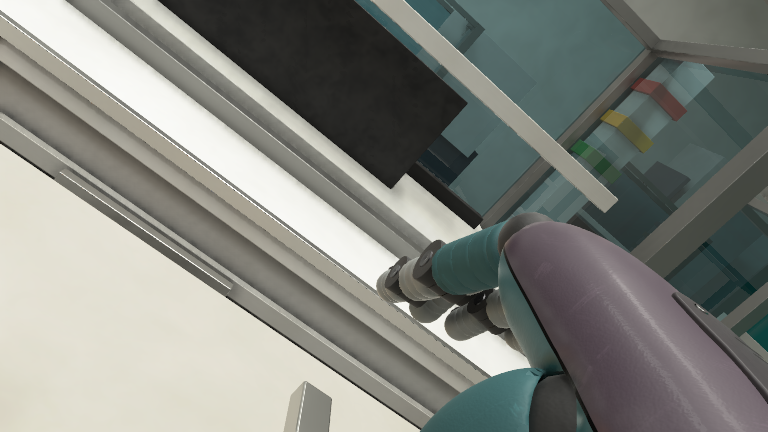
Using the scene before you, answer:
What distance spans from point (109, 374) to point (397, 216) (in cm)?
69.3

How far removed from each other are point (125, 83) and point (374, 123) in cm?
51.6

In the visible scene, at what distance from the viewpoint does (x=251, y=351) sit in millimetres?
643

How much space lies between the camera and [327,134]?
1179mm

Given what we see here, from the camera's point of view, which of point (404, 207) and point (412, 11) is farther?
point (404, 207)

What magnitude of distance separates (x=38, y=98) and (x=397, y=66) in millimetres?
656

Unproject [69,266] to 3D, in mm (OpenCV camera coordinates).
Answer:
(-310, 50, 546)

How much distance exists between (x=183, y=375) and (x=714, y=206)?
95.9 cm

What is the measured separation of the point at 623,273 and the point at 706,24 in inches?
243.17

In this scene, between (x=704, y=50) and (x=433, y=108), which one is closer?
(x=433, y=108)

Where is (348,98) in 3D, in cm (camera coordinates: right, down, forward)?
(-7.4, -24.5, 115.4)

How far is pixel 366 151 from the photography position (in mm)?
1194

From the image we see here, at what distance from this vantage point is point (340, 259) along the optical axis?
852mm

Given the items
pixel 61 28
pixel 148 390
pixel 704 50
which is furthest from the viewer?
pixel 704 50

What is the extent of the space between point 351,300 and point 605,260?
0.698 m

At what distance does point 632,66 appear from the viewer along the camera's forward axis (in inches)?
64.54

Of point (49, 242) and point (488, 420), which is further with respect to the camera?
point (49, 242)

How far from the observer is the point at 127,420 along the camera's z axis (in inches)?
18.01

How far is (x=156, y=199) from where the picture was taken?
75.0 cm

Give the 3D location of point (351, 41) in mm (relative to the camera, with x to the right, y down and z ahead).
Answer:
(-65, -352, 1115)

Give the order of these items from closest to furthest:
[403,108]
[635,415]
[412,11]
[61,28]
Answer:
[635,415]
[61,28]
[412,11]
[403,108]

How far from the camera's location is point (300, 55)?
112.1cm

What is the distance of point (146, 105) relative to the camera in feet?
2.590
